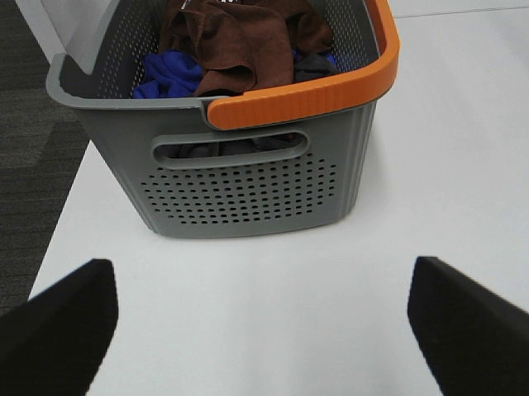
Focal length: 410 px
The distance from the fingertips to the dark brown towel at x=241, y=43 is 0.372 m.
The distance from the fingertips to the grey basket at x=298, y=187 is 0.246 m.
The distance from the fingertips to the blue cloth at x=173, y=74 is 0.403 m.
